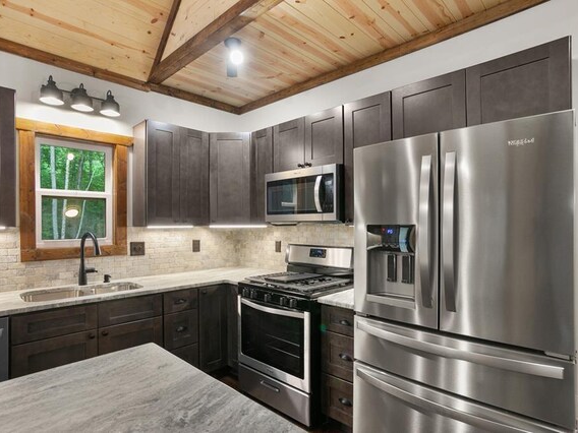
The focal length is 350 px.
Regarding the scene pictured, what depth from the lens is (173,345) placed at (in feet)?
9.41

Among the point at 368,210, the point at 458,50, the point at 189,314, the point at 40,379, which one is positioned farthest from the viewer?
the point at 189,314

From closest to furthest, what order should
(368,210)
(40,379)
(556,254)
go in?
(40,379), (556,254), (368,210)

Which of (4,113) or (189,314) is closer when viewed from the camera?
(4,113)

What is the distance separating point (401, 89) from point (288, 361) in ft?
6.75

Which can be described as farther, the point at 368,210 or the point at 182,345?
the point at 182,345

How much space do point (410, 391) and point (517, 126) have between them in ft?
4.58

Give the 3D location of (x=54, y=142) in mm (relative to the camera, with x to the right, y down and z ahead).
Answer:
(-1992, -626, 2973)

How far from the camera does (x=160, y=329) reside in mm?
2790

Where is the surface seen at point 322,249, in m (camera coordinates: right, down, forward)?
(0.30, 0.30, 3.17)

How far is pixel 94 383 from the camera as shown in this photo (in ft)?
3.43

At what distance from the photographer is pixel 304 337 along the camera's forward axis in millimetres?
2380

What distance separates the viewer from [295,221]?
2965mm

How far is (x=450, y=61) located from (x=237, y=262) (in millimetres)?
2933

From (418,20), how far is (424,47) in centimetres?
25

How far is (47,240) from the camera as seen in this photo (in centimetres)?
291

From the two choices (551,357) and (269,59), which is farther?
(269,59)

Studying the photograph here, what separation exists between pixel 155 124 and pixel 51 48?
94cm

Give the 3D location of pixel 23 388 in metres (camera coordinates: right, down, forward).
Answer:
(-0.77, 0.50, 1.02)

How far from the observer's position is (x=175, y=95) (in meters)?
3.64

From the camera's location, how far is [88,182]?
10.4 feet

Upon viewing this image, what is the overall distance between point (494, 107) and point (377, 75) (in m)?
1.23

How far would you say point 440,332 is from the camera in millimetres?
1760
